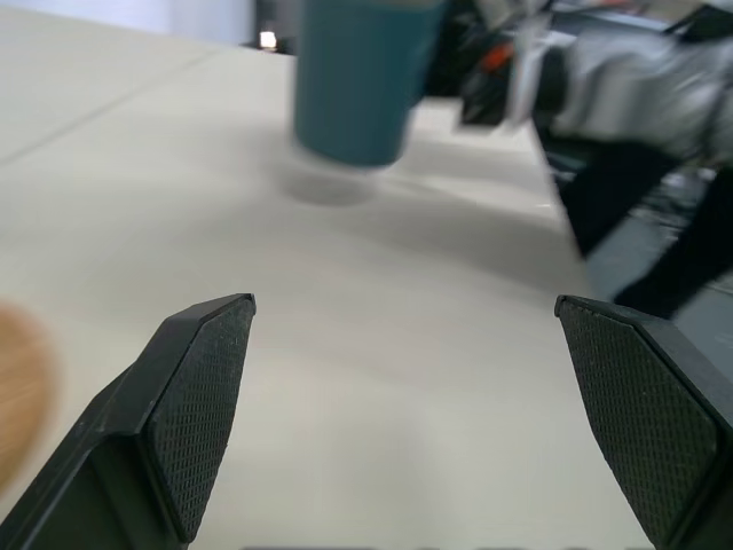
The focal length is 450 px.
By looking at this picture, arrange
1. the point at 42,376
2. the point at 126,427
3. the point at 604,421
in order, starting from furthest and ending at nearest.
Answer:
the point at 42,376, the point at 604,421, the point at 126,427

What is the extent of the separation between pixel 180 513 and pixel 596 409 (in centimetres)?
7.4

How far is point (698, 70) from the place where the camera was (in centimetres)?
28.9

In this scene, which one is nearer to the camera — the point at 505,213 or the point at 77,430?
the point at 77,430

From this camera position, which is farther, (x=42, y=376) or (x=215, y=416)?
(x=42, y=376)

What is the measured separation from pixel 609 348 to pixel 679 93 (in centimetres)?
29.9

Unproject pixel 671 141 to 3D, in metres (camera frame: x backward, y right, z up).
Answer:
(-0.313, 0.214, 0.095)

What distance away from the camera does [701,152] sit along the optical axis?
1.026 ft

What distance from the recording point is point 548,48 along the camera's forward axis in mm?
296

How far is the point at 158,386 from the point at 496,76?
11.89 inches

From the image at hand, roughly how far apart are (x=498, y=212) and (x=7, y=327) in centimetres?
28.0

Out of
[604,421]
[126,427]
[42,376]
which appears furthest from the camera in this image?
[42,376]

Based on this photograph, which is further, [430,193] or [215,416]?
[430,193]

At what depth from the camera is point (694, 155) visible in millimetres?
317

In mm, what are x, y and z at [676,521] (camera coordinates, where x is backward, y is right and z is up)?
(-63, 44, -35)

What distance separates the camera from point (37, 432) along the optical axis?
149mm

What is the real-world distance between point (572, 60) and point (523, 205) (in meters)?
0.101

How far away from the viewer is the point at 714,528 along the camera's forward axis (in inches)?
2.44

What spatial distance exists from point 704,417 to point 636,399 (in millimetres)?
13

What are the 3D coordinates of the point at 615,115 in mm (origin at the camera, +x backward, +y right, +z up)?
(-309, 172, 112)

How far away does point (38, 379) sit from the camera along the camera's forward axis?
0.532ft

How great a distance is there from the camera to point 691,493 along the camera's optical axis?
61 mm

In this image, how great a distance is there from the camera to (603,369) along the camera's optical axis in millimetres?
82
